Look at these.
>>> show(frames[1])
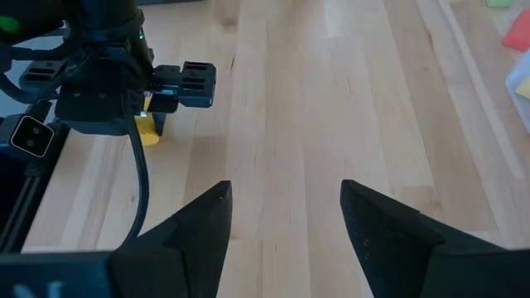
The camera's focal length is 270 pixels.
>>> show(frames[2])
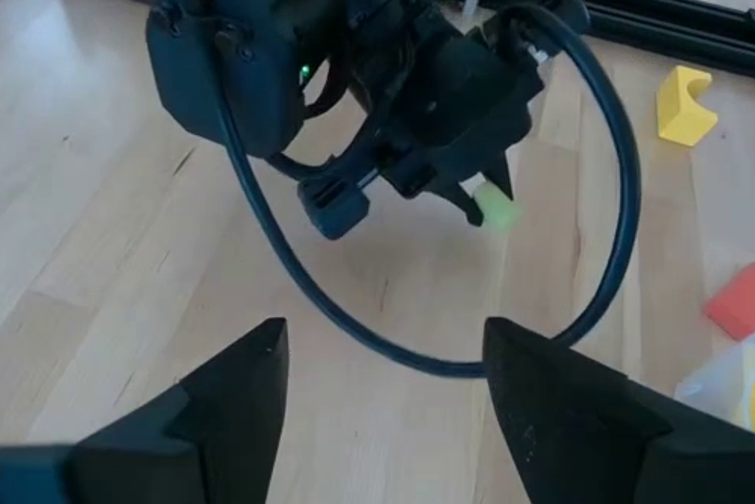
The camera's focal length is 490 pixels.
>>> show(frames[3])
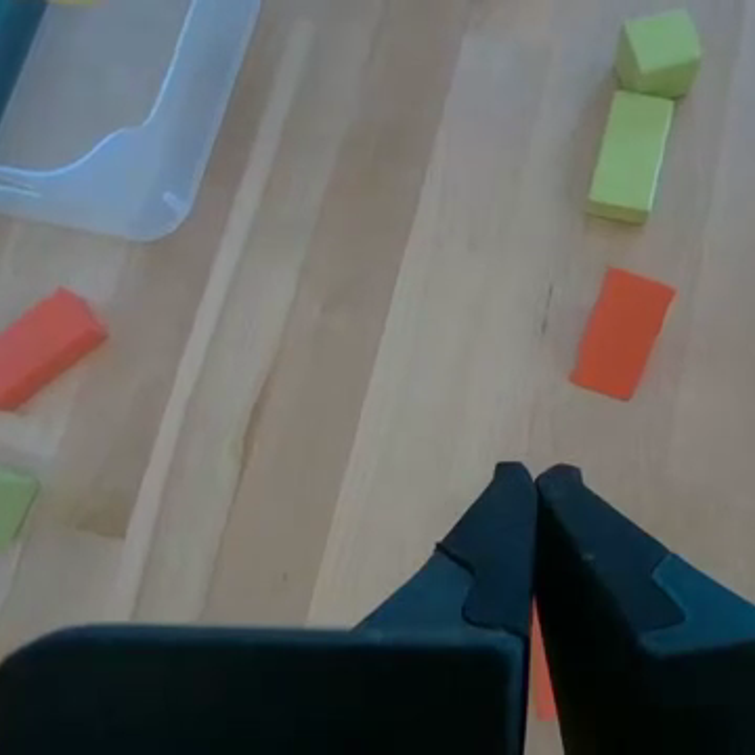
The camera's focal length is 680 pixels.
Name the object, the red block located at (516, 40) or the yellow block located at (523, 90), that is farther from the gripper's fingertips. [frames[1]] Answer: red block
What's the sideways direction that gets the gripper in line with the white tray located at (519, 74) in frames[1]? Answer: right
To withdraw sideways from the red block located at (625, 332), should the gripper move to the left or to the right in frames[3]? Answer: left
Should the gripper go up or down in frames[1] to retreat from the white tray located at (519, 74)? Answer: down
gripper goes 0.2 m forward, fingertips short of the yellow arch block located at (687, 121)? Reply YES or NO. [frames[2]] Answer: YES.
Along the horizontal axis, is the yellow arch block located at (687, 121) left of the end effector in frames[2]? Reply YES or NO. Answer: NO.
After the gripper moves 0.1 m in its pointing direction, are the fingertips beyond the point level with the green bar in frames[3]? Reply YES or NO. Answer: NO.
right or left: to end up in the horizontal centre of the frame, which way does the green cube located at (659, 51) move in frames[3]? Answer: left
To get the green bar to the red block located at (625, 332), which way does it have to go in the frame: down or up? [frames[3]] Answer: down
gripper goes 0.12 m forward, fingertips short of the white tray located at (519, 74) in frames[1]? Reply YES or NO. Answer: YES.
